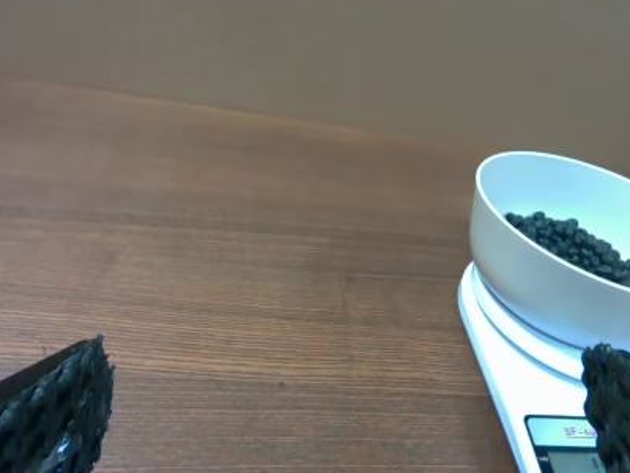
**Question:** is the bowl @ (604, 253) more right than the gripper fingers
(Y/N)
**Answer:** Y

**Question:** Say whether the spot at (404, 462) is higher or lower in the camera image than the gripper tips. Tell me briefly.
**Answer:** The spot at (404, 462) is lower in the camera image.

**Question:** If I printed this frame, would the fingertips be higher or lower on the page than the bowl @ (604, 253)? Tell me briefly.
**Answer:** The fingertips are lower in the frame.

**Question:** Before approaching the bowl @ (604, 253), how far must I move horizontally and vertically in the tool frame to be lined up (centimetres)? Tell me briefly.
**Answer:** It's 17.9 cm to the right and 13.4 cm down.

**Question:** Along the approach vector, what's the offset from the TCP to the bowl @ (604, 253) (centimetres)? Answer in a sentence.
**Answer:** The forward distance from the fingertips along the gripper's pointing direction to the bowl @ (604, 253) is 24.6 cm.

